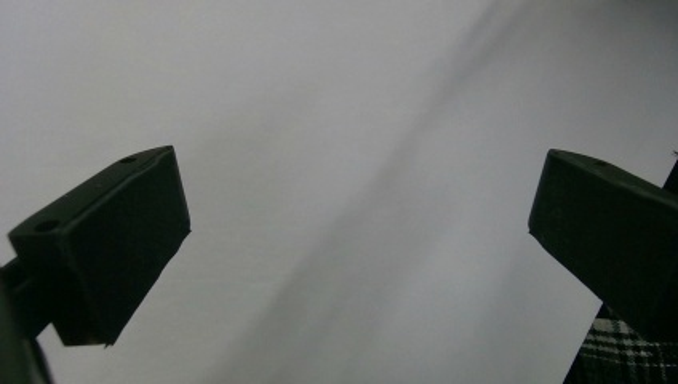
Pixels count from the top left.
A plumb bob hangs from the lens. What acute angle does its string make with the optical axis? 24°
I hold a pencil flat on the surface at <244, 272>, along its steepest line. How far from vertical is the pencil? 90°
